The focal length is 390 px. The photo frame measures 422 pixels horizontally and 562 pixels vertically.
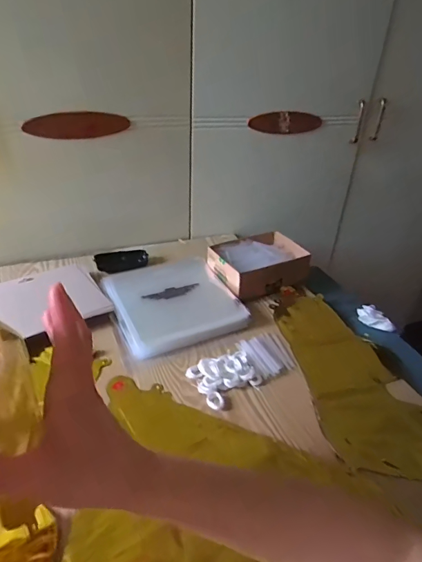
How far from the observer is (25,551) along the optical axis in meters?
0.408

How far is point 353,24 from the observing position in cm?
96.2

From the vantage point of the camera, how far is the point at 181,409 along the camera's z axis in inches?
22.13

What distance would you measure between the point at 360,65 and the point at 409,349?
71.1cm

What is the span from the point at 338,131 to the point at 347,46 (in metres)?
0.204

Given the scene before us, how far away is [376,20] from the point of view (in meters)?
0.921

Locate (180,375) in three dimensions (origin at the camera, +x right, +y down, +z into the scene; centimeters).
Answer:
(-4.7, 14.9, 61.7)

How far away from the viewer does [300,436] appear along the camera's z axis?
538 millimetres

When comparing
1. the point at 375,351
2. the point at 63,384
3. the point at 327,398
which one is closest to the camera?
the point at 63,384

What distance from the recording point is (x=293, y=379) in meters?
0.621

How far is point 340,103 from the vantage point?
1047mm

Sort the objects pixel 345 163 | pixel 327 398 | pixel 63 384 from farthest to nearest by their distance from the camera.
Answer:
1. pixel 345 163
2. pixel 327 398
3. pixel 63 384

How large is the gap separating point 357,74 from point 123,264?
760 mm

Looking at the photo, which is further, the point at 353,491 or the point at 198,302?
the point at 198,302

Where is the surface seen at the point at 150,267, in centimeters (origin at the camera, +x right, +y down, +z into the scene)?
(-13.4, -2.9, 87.4)

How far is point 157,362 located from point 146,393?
0.064 metres

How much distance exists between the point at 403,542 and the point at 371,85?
1.001 meters

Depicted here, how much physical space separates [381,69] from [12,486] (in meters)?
1.094

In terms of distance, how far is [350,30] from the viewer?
965mm

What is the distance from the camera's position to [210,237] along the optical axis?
1.011 m

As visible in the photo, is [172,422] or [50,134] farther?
[50,134]

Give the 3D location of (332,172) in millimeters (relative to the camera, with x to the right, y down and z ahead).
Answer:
(352, -312, 1119)

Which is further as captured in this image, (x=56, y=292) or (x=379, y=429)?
(x=379, y=429)
